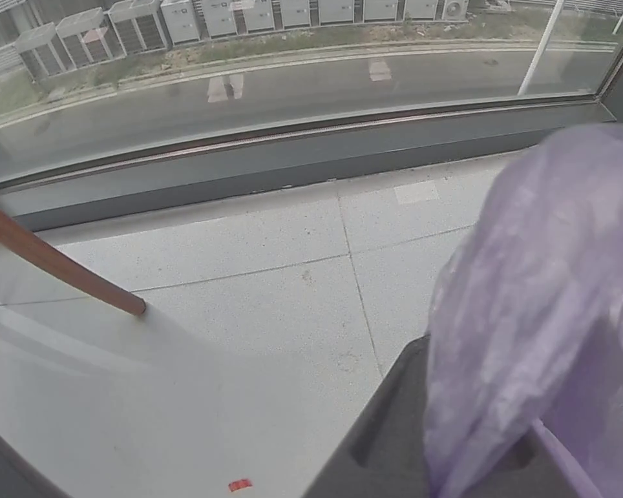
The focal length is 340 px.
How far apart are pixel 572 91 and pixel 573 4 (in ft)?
0.775

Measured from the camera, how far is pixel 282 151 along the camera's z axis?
55.6 centimetres

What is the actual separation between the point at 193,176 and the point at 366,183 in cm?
28.7

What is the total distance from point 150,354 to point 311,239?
29.4 cm

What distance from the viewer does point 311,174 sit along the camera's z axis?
0.564 metres

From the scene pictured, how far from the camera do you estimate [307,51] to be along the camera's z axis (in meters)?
0.435

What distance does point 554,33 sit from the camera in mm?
389

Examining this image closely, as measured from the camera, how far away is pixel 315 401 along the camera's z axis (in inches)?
17.49

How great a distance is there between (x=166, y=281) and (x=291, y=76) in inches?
14.34

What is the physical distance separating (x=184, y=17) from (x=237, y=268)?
0.355 metres

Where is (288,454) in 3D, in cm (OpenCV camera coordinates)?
(-4.3, 25.9, 42.2)

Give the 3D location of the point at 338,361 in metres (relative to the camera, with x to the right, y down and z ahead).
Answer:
(0.031, 0.151, 0.460)

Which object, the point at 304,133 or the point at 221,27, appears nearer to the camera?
the point at 221,27

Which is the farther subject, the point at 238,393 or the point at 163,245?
the point at 163,245

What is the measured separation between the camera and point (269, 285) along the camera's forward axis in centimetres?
51.9

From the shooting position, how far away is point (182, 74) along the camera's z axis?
0.455 meters

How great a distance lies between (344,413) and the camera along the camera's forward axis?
0.432m

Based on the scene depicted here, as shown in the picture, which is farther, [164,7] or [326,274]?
[326,274]

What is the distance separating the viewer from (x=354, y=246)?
525 millimetres

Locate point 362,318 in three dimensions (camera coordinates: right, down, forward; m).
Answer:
(0.067, 0.097, 0.478)

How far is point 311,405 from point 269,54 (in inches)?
18.56
